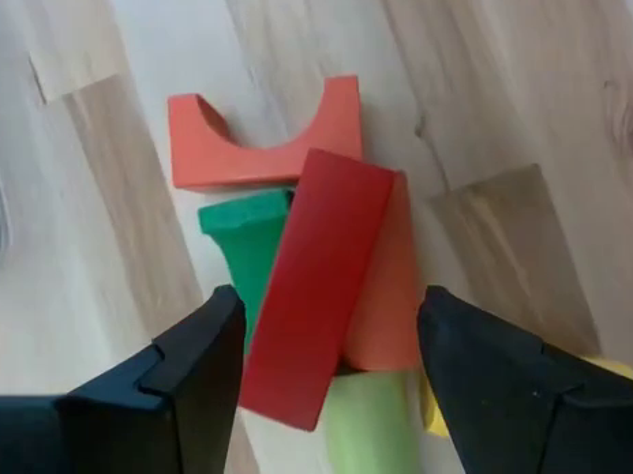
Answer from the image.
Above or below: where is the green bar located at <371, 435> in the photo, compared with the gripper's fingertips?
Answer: below
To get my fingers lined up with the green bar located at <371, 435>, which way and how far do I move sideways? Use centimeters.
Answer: right by 1.5
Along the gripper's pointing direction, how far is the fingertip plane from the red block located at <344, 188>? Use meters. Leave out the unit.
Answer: 0.019
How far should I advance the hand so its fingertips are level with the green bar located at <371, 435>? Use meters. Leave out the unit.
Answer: 0.008
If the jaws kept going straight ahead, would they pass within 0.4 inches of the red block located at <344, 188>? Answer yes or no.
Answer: no
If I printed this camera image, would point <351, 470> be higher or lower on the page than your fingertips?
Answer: lower
